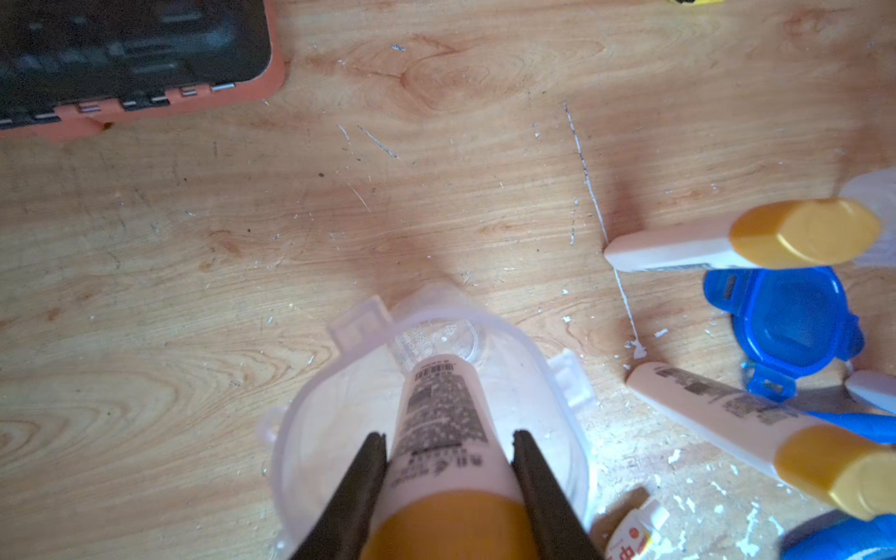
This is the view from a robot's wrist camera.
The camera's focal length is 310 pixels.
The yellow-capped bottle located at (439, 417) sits 0.015 m from the gripper's fingertips.
